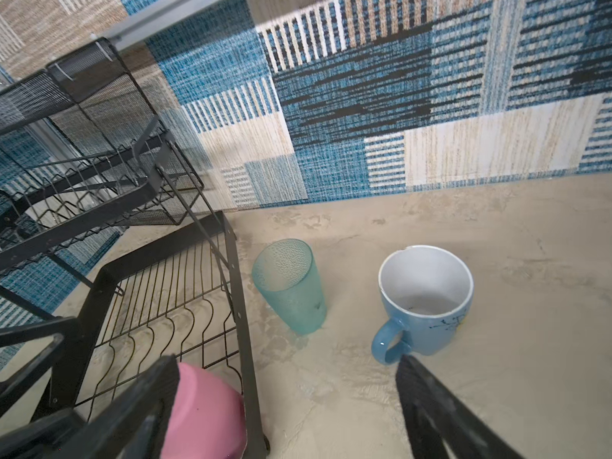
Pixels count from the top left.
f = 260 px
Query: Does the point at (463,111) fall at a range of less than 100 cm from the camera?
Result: Yes
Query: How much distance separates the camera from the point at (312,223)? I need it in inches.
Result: 21.1 in
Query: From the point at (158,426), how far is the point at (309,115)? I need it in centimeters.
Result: 49.2 cm
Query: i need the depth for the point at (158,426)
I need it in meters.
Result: 0.081 m
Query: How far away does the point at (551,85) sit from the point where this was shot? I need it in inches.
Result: 15.8 in
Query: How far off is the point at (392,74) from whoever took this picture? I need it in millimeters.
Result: 430 mm
